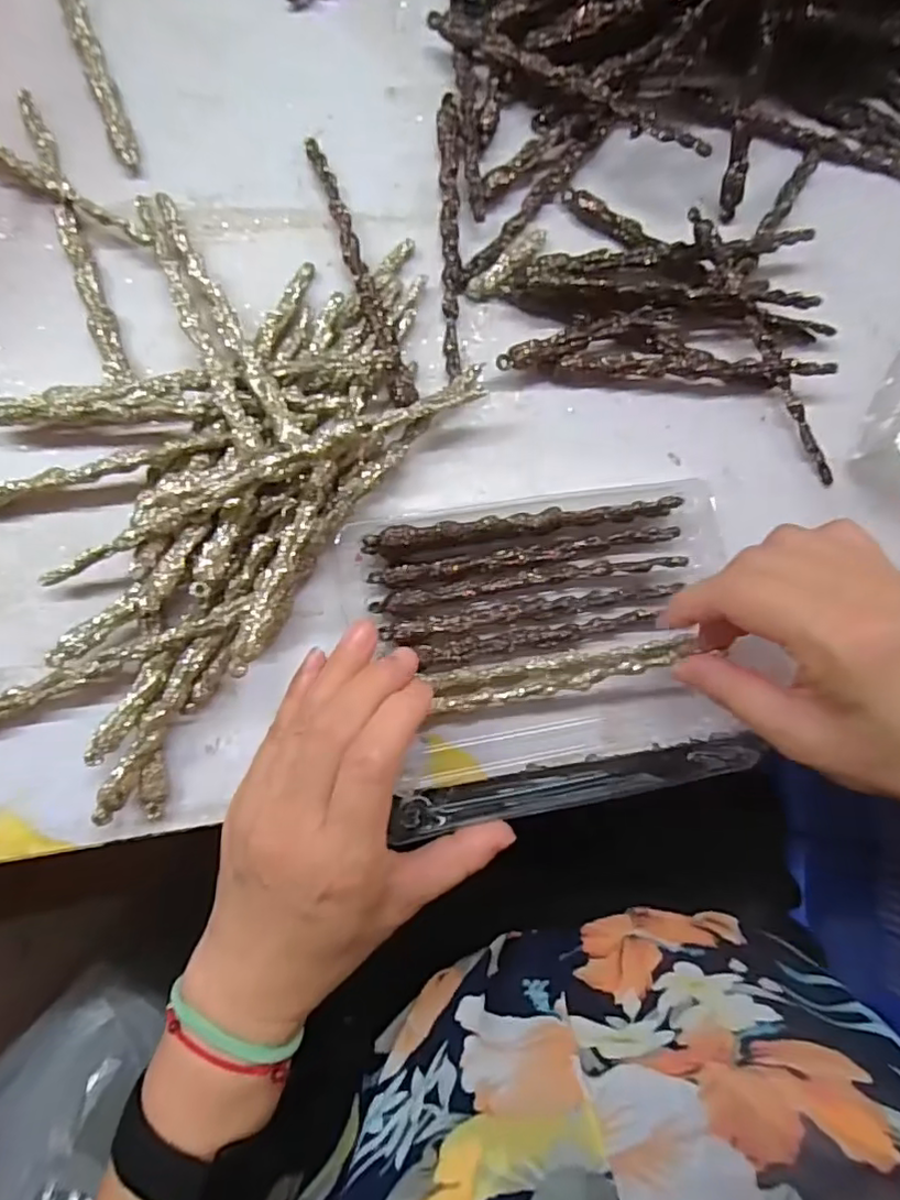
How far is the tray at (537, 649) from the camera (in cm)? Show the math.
Edge pixels: (345, 610), (724, 559)
Actual size ≈ 17.9 cm
Apparent size = √((724 - 345)² + (610 - 559)²) = 382 px
Focal length ≈ 640 px
Depth = focal length × actual size / apparent size = 640 × 17.9 / 382 = 30.0 cm
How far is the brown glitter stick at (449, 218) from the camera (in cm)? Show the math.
Edge pixels: (446, 93), (453, 380)
Actual size ≈ 14.2 cm
Apparent size = √((453 - 446)² + (380 - 93)²) = 287 px
Depth = focal length × actual size / apparent size = 640 × 14.2 / 287 = 31.7 cm
